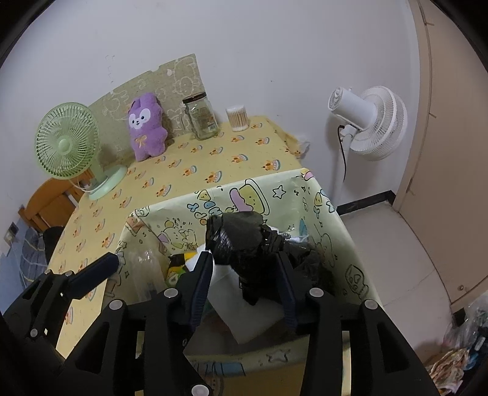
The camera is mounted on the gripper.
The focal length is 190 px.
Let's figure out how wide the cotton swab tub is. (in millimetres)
57 mm
